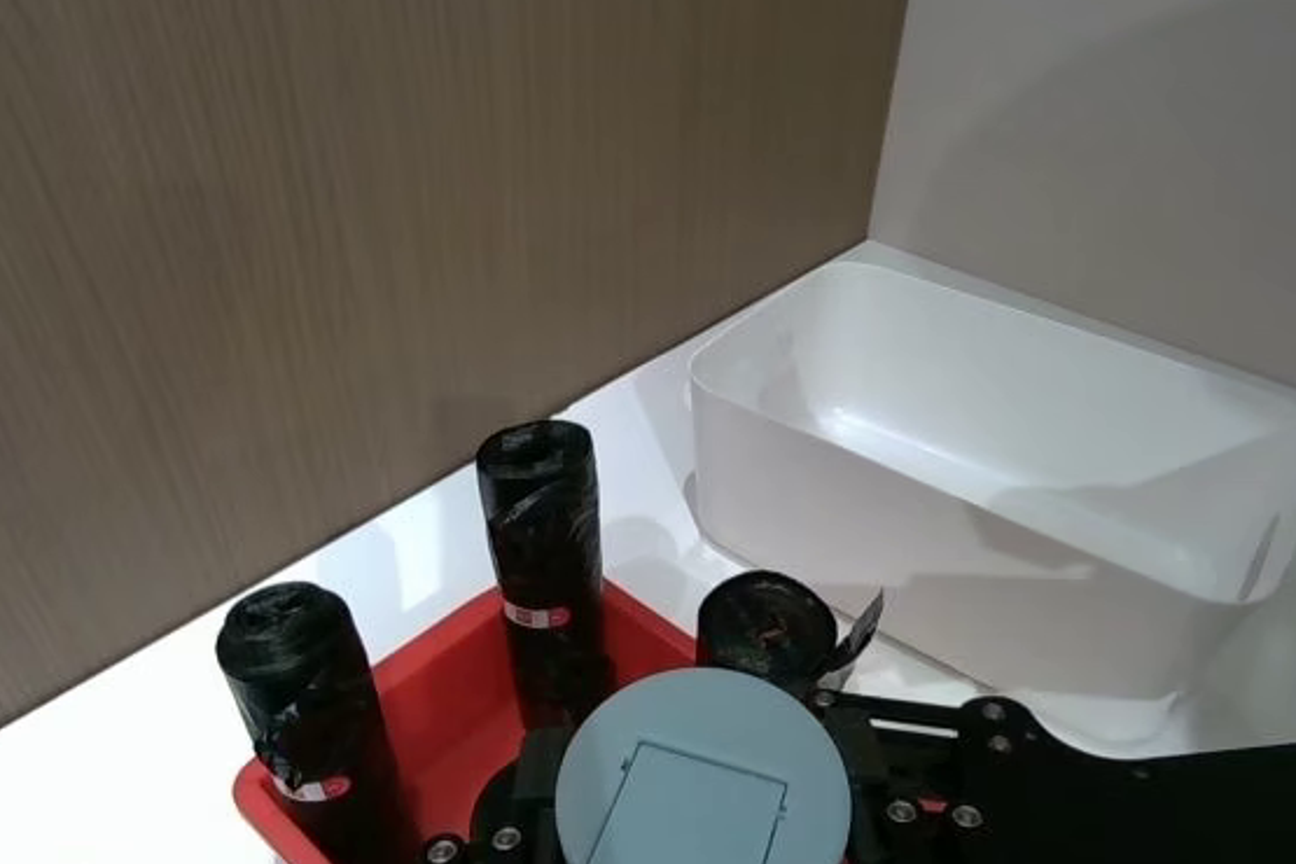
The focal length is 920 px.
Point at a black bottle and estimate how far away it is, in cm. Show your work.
Location: (545, 563)
Edges: (499, 581), (601, 567)
Span in the image = sqrt((601 - 499)^2 + (581 - 567)^2) = 103 px
Real span ≈ 4.3 cm
Distance = focal length * real span / span in the image = 920 * 4.3 / 103 = 38.4 cm
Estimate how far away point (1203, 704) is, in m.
0.468
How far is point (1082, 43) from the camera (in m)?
0.711
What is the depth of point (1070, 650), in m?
0.415
